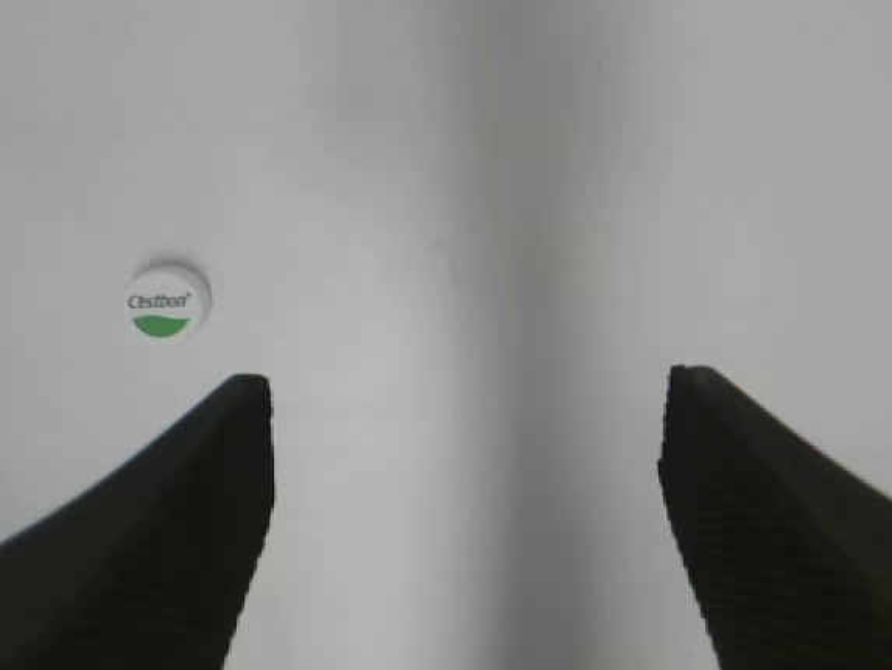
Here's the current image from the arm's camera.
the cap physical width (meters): 0.031
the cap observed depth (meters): 0.298
